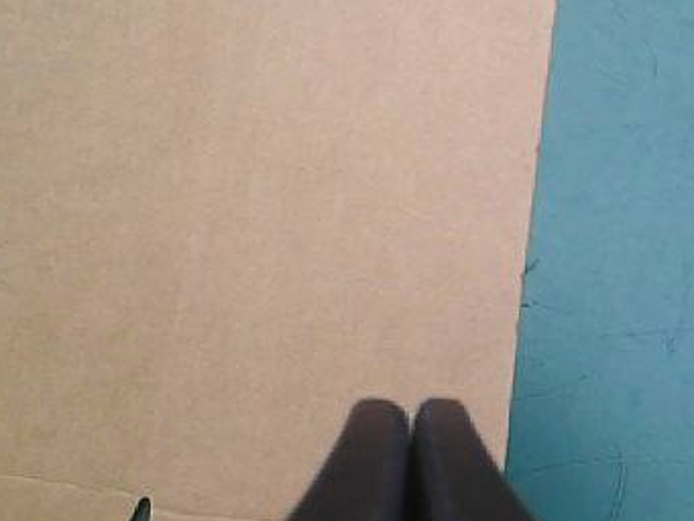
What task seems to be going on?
Unclear; perhaps approaching a flat brown sheet
What distance separates the surface at <139, 369> from the camera in centimeters? Just the number.
30.2
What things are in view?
A brown cardboard-like sheet, a scratched teal surface, two dark gripper fingers and a small dark object at the bottom edge.
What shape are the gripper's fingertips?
Tapered with rounded ends
From this vantage point, how far off is the board located at <155, 70> in centimeters? Just the number.
31.5
For the log: distance between the surface at <548, 222> and the surface at <139, 369> in centimeters? Just the number.
12.8
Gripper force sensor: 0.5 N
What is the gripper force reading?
0.5 N
